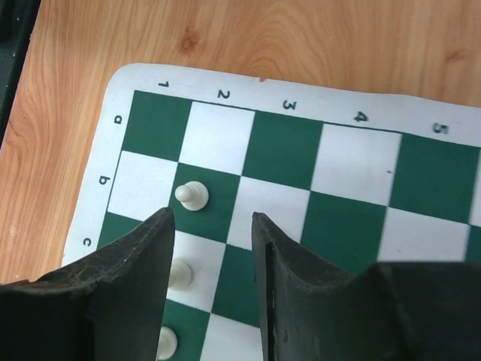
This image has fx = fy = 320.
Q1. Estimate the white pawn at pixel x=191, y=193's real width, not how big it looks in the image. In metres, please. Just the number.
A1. 0.016

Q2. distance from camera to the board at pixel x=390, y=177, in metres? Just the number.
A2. 0.158

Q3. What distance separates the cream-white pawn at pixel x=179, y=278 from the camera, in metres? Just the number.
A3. 0.172

